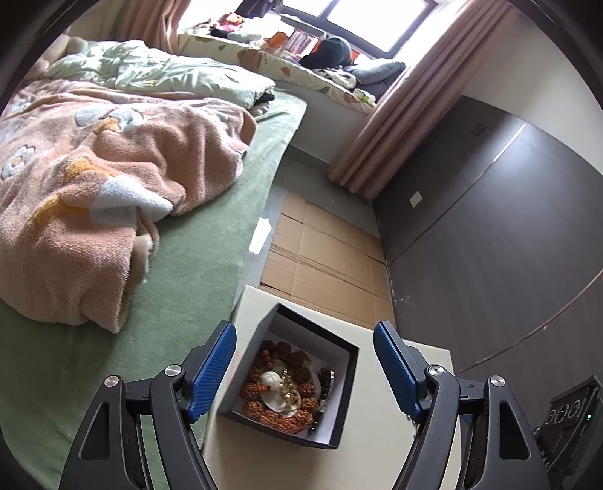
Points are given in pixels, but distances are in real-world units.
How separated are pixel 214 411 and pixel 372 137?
1530mm

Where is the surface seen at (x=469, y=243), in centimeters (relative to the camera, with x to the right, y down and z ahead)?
(69.6, -7.7, 79.3)

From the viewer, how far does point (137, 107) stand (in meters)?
0.246

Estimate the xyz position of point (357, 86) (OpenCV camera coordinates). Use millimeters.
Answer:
(383, -1244, 1264)

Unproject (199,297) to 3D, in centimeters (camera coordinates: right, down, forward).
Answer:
(-11.6, 4.0, 23.9)

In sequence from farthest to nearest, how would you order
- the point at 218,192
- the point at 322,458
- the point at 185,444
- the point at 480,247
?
the point at 480,247 > the point at 218,192 > the point at 322,458 > the point at 185,444

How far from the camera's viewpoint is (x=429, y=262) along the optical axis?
0.985m

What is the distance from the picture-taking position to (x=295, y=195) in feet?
4.248

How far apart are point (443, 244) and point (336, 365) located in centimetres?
95.1

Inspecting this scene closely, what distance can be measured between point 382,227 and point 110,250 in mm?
1527

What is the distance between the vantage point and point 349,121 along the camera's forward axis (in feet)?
4.394

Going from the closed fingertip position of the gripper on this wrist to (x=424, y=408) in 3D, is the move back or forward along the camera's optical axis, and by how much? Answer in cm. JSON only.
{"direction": "back", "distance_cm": 7.1}

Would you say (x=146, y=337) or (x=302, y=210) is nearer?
(x=146, y=337)

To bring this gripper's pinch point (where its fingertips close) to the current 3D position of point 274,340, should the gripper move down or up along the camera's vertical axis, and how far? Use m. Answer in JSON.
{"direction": "down", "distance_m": 0.048}

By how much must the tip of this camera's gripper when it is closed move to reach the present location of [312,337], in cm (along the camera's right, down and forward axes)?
(1.0, 4.6, 10.8)

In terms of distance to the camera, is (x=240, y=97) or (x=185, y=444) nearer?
(x=185, y=444)

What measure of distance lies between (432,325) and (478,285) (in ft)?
0.841

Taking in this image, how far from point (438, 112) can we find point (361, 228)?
37.85 inches

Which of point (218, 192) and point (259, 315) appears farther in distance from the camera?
point (218, 192)

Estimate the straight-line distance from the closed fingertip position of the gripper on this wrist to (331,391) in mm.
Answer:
136

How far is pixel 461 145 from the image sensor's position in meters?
0.967

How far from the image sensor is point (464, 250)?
2.646 feet

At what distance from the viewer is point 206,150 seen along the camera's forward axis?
30.8cm

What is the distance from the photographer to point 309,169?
1.590 m

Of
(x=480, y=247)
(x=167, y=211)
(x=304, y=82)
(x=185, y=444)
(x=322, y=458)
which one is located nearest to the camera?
(x=185, y=444)

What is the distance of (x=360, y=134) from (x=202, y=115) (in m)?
1.228

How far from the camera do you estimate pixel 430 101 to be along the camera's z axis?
1040mm
